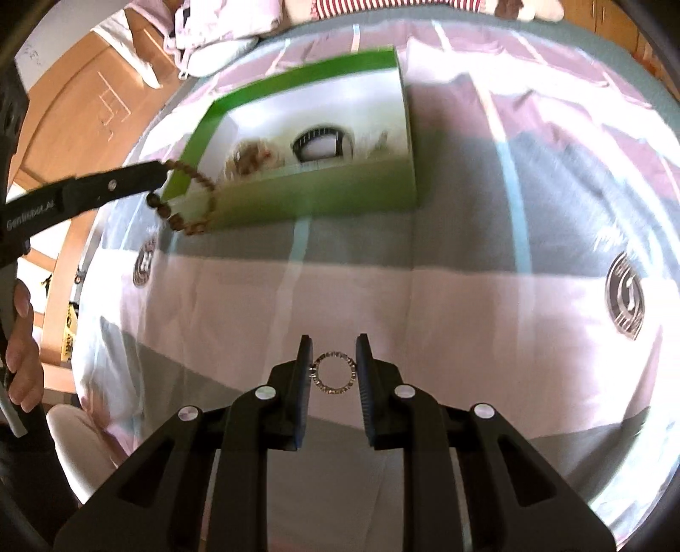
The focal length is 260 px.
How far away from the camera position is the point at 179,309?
0.898 ft

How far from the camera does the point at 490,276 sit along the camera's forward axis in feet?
0.600

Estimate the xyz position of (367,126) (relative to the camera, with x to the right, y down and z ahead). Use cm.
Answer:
(3.7, -17.7, 27.2)

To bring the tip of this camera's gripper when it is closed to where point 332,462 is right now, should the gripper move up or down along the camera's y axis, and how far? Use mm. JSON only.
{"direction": "down", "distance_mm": 114}

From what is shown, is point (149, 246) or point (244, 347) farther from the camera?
point (149, 246)

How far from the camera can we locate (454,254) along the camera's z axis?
19.8cm

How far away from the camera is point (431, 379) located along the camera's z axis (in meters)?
0.174

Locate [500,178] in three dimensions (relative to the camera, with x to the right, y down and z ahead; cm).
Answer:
(15.7, -9.4, 20.3)

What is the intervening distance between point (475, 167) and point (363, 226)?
0.423ft

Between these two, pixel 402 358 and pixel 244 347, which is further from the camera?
pixel 244 347

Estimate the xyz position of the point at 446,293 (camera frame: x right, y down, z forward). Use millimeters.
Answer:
(86, 13, 191)

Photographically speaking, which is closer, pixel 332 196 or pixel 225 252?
pixel 332 196

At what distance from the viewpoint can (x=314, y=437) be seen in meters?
0.185

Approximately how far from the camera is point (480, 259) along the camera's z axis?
0.622 ft

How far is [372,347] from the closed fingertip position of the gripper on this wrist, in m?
0.075

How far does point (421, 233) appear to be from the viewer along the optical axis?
8.37 inches

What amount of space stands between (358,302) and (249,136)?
30.6 centimetres

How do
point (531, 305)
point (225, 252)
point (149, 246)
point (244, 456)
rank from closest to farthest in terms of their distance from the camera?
1. point (244, 456)
2. point (531, 305)
3. point (225, 252)
4. point (149, 246)

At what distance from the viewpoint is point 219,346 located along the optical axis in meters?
0.240

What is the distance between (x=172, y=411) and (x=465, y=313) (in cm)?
32.2

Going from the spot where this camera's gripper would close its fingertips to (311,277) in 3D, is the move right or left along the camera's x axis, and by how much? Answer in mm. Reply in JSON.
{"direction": "left", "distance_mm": 23}

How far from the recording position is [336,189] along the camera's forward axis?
7.92 inches

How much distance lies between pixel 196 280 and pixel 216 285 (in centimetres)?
3.7

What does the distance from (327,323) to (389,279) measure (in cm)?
6.2

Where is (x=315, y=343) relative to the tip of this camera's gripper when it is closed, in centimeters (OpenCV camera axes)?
(-1.8, 1.8, 8.2)

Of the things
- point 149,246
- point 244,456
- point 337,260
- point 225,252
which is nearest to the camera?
point 244,456

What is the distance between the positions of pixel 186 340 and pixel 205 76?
835mm
